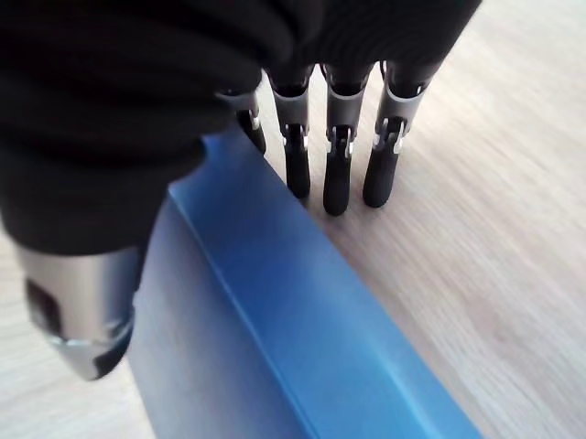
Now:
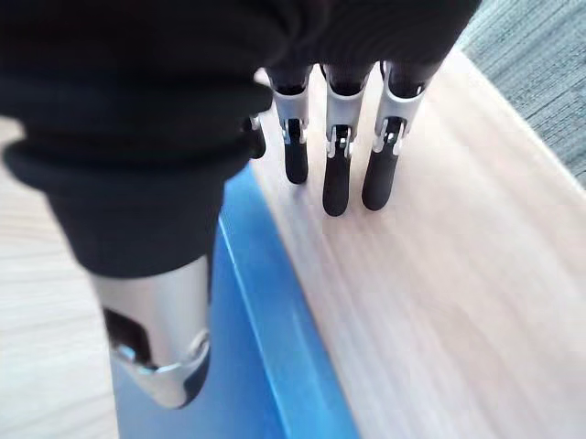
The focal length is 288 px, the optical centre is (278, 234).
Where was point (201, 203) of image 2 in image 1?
on the gripper
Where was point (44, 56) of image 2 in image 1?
on the gripper
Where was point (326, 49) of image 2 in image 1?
on the gripper
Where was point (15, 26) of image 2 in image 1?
on the gripper
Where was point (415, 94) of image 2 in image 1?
on the gripper
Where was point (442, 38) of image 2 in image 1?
on the gripper
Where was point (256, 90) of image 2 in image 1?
on the gripper
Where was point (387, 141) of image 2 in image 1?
on the gripper
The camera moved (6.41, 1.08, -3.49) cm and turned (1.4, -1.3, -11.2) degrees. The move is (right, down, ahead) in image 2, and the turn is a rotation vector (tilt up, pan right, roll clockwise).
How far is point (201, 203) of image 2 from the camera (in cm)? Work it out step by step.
Match in image 1: it moves with the camera, so can't triangulate
Estimated depth: about 6.4 cm
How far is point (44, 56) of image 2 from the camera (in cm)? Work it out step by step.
Match in image 1: it moves with the camera, so can't triangulate
Estimated depth: about 4.0 cm
